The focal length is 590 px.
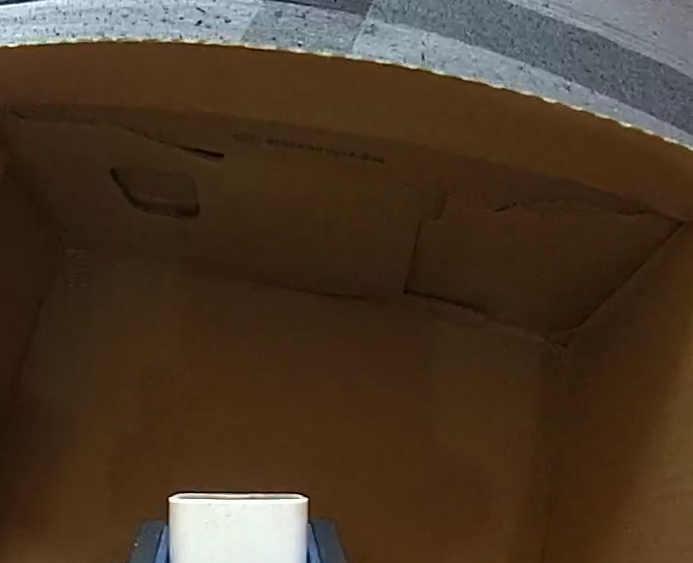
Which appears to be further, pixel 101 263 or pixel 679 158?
pixel 101 263

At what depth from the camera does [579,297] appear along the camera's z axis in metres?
0.19

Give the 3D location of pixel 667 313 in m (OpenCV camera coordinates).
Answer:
(0.089, 0.005, 0.145)

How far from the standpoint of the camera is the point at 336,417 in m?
0.20

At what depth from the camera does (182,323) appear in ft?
0.71

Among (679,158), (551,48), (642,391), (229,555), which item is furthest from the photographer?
(551,48)

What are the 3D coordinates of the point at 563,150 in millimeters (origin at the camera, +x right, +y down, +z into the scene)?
(53, -33, 134)

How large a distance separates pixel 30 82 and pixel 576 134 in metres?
0.14

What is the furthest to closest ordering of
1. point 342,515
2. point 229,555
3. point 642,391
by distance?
point 342,515 > point 642,391 > point 229,555

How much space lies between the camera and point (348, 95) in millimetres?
135

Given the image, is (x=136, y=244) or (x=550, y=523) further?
(x=136, y=244)

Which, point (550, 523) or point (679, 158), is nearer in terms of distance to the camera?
point (679, 158)

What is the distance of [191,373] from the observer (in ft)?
0.68

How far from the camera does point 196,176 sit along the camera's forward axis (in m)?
0.17

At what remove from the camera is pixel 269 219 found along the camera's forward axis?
0.619 feet

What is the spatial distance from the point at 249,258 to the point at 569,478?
0.14 metres

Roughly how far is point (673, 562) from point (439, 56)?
0.25 metres

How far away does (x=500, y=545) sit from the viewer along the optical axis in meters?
0.19

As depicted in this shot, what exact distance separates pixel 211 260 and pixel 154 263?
0.086 ft

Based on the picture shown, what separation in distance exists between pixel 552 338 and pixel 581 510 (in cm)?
7.2

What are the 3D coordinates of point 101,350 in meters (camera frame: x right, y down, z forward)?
(-0.092, 0.025, 0.209)

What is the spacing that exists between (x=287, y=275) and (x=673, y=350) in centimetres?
13.6

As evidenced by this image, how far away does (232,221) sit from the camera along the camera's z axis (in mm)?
193
